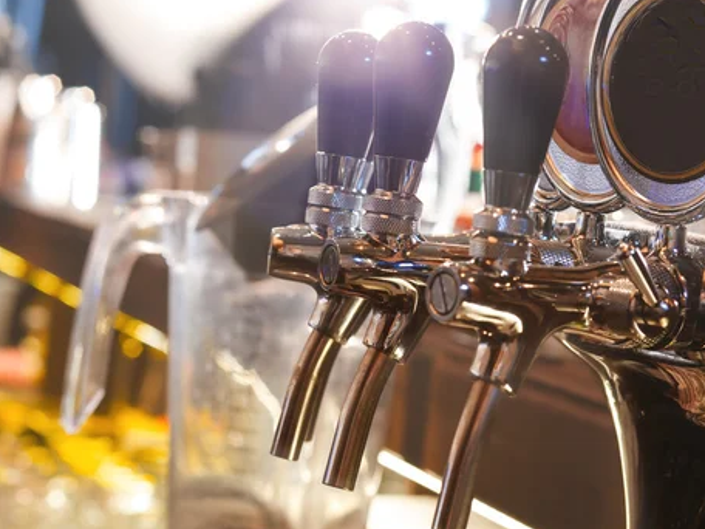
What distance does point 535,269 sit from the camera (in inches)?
17.5

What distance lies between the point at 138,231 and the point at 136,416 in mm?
1391

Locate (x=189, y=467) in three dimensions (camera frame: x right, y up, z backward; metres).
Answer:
(-0.11, -0.13, -0.83)

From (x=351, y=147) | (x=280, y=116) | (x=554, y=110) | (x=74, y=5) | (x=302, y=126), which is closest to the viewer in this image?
(x=554, y=110)

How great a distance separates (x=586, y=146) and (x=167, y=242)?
1.28 feet

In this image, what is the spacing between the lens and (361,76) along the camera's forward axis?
52 centimetres

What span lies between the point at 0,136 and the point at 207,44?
133 cm

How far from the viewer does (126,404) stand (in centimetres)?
222

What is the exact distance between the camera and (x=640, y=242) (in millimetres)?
484

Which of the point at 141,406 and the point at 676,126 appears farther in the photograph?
the point at 141,406

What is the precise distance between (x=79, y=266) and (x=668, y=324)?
1178 mm

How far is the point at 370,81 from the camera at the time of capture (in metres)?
0.52

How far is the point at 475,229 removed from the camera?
0.45 metres

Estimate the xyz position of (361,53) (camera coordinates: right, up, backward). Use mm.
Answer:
(3, 84, -514)

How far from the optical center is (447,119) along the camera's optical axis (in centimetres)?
103

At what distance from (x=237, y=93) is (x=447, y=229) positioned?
0.92 m

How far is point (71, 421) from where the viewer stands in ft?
2.68

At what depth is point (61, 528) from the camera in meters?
1.53

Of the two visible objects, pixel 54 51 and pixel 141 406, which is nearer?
pixel 141 406

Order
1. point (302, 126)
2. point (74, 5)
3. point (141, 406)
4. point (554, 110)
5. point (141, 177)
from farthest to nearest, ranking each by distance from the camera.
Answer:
1. point (74, 5)
2. point (141, 177)
3. point (141, 406)
4. point (302, 126)
5. point (554, 110)

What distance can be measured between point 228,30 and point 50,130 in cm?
71

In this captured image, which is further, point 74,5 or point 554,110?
point 74,5

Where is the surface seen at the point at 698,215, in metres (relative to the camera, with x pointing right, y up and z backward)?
(0.12, 0.02, -0.44)
